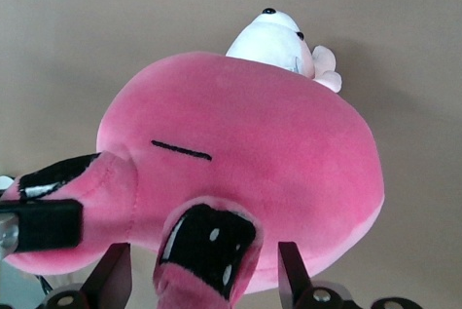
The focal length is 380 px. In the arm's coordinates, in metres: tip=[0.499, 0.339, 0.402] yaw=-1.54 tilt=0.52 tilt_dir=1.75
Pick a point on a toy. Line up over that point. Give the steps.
Toy: at (229, 157)
Where the gripper would land: (203, 257)
Error right in the image ≈ -0.009 m, ignoring height (the point only appears right of the landing spot because of the viewpoint)
Error up in the image ≈ 0.034 m
Image right, in the arm's axes = (cos(yaw), sin(yaw)) = (cos(-1.54), sin(-1.54)) = (0.031, -1.000)
Image up, in the arm's axes = (-sin(yaw), cos(yaw)) = (1.000, 0.031)
Move = error right · image right + error up · image up = -0.009 · (0.031, -1.000) + 0.034 · (1.000, 0.031) = (0.034, 0.010) m
New position = tip + move = (0.499, 0.339) + (0.034, 0.010) = (0.533, 0.349) m
Length of the move = √(0.034² + 0.010²) = 0.035 m
Lined up already (within 0.02 m)? 0.035 ≥ 0.02, so no
